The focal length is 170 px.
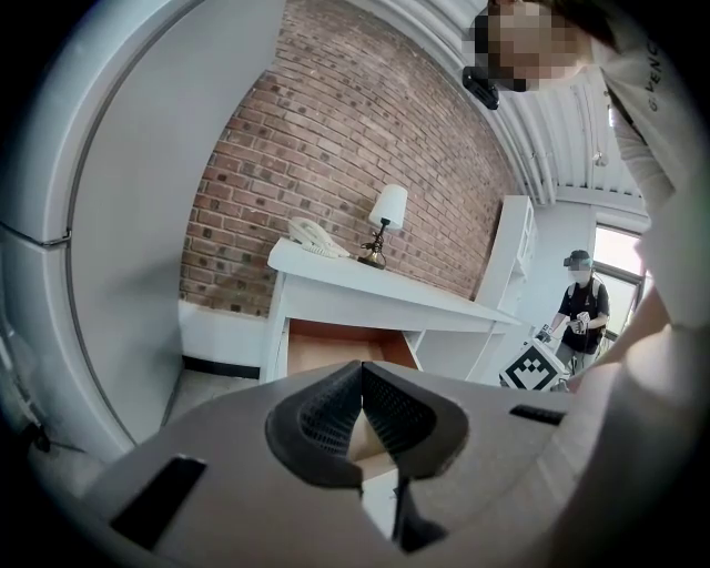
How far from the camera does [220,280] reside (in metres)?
0.597

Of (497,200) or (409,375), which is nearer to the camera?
(409,375)

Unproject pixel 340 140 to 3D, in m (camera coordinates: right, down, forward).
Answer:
(-0.073, -0.651, 0.627)

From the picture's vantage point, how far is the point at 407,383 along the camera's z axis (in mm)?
76

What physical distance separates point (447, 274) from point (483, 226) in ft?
2.074

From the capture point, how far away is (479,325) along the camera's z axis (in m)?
0.521

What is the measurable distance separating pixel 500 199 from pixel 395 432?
216.5cm

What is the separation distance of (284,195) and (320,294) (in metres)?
0.589

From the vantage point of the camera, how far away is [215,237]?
21.49 inches

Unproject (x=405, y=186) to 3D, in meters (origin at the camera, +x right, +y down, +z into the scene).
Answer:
(0.274, -0.533, 0.837)

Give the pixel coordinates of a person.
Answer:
[582,311]

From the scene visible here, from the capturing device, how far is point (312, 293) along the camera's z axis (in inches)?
9.06

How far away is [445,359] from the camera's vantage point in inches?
29.93

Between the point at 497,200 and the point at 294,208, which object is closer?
the point at 294,208

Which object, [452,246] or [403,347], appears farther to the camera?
[452,246]

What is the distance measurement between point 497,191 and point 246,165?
80.82 inches

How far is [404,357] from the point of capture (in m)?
0.374

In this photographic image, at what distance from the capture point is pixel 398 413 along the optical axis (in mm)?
72
